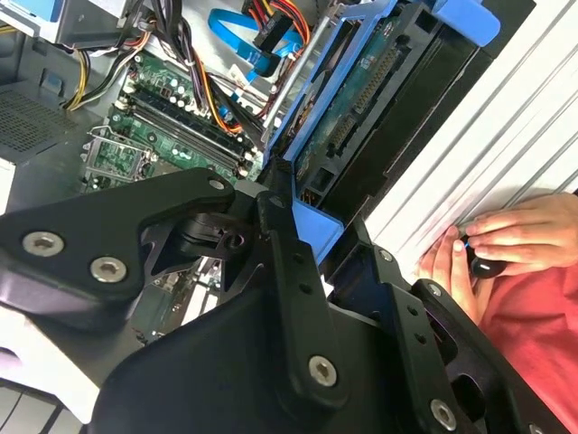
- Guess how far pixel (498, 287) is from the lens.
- 66.4 centimeters
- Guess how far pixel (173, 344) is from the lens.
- 6.3 centimeters
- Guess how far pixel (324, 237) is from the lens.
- 12.6 centimeters
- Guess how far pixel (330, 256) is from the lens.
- 13.2 centimeters
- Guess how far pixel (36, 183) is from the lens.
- 33.1 centimeters
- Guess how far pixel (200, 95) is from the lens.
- 34.4 centimeters
